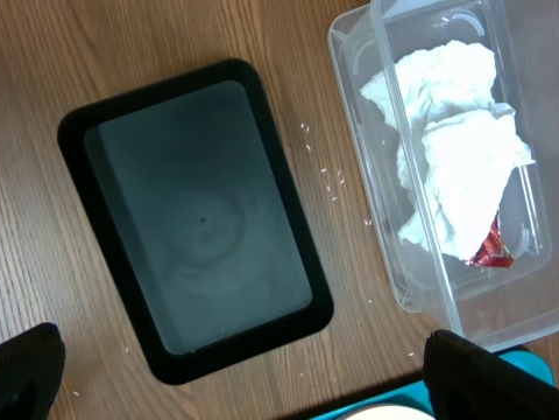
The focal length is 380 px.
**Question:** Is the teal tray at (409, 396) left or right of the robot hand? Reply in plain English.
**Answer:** The lateral correction needed for the teal tray at (409, 396) is to the right.

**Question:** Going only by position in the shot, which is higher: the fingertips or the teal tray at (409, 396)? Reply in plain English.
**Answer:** The fingertips are higher in the shot.

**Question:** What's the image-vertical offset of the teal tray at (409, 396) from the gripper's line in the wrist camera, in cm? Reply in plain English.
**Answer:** In the eye-in-hand camera, the up/down gap between the gripper's aim and the teal tray at (409, 396) is 30.5cm down.

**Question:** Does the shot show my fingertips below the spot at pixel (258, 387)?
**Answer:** No.

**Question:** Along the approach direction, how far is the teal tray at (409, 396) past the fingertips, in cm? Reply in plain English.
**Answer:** Ignoring sideways offset, the teal tray at (409, 396) is ahead of the fingertips along the gripper's pointing direction by 22.2cm.

